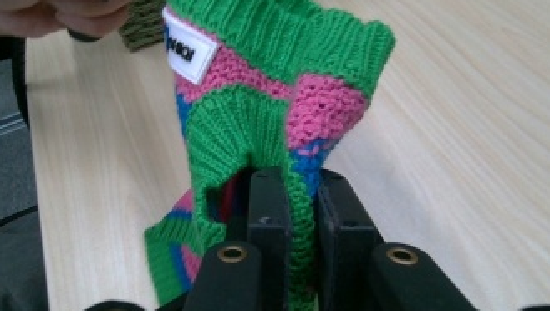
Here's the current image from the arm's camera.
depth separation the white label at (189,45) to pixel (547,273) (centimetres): 10
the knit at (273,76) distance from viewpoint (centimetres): 11
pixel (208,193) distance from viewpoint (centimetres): 11
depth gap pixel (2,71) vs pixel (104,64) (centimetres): 106
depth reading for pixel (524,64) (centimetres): 30
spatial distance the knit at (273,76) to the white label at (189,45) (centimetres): 3
